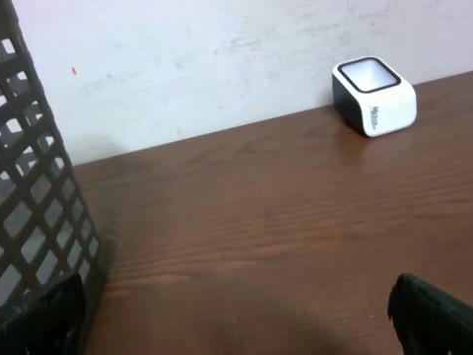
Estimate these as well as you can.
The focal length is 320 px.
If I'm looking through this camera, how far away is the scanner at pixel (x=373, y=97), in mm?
451mm
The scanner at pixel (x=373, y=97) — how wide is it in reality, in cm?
11.4cm
